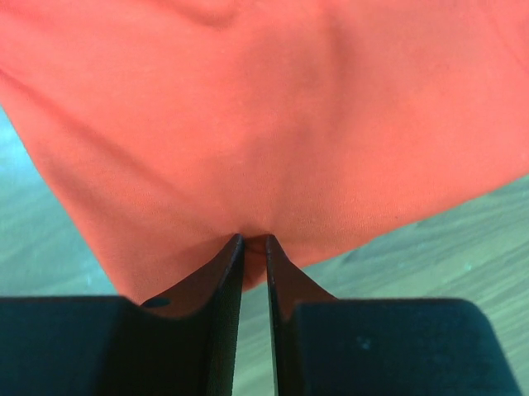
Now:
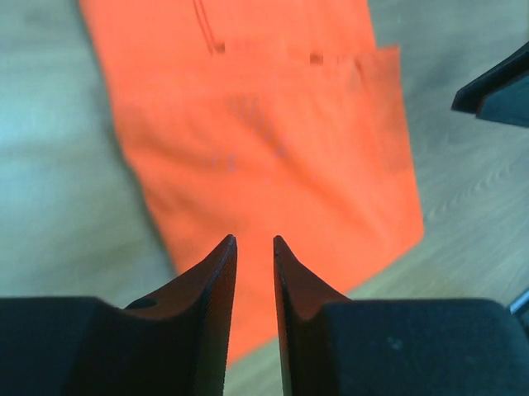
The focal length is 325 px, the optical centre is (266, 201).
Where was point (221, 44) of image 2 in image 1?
out of view
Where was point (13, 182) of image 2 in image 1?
out of view
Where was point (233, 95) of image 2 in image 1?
out of view
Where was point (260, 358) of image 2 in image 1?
hidden
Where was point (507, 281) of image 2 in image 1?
out of view
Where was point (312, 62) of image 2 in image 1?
out of view
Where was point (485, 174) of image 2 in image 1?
out of view
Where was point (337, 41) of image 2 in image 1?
out of view
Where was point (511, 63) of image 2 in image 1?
moved
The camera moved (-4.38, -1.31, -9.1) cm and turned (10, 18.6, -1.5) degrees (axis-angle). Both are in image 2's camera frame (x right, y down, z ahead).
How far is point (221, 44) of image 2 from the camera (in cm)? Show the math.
Match in image 1: out of view, so can't triangulate
Depth by eye: about 19.3 cm
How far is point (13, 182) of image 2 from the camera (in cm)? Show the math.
Match in image 1: out of view, so can't triangulate
Depth by eye: about 15.8 cm
